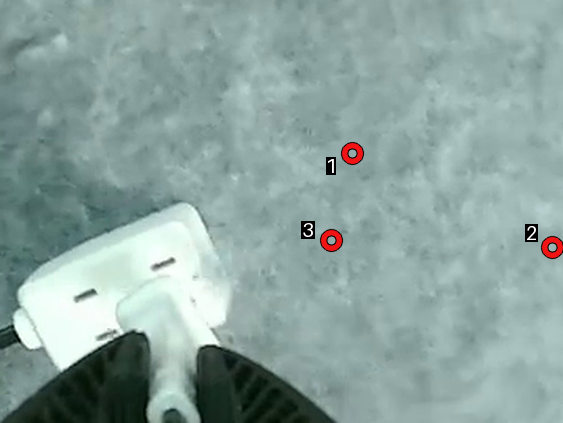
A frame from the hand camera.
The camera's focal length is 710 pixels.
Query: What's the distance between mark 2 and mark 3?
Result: 5.5 centimetres
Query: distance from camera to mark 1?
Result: 17.9 centimetres
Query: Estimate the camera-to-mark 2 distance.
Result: 18.5 centimetres
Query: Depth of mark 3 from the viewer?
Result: 18.6 centimetres
